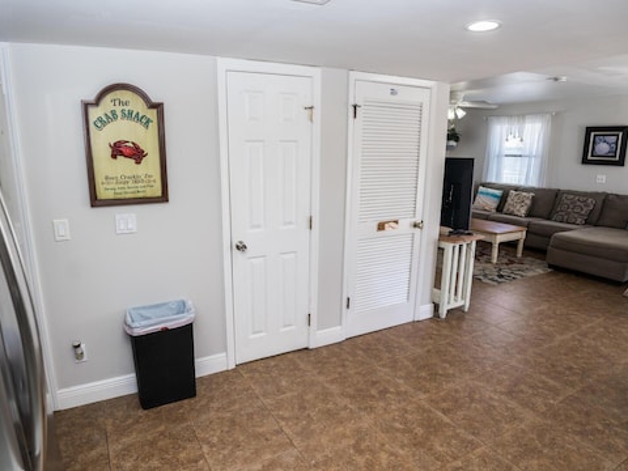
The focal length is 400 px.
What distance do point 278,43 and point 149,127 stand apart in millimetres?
833

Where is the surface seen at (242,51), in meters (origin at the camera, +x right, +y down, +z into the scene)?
(-0.41, -1.03, 2.22)

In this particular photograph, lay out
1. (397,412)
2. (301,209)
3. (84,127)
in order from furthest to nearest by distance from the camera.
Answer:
(301,209) → (397,412) → (84,127)

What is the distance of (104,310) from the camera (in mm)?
2241

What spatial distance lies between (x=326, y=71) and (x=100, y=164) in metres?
1.56

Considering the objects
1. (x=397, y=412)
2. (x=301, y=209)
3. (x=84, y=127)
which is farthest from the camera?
(x=301, y=209)

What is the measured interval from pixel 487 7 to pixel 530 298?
344 centimetres

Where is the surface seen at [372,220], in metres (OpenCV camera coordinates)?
(0.44, -0.12, 3.17)

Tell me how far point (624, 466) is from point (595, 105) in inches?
224

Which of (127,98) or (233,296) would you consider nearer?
(127,98)

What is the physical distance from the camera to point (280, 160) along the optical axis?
265cm

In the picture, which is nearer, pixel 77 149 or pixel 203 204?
pixel 77 149

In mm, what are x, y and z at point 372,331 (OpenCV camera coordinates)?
(469, 796, 3384)

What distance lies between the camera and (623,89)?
5432 millimetres

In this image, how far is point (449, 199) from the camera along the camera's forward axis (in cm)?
368

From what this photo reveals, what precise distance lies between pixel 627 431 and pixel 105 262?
9.87 ft

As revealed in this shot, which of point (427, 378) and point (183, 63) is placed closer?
point (183, 63)

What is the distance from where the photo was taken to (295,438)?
82.9 inches

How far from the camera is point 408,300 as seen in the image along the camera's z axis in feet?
11.7

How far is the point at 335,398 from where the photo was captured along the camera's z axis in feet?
8.12

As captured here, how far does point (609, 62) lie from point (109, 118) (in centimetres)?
403

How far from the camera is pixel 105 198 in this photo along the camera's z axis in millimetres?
2119

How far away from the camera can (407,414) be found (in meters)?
2.37
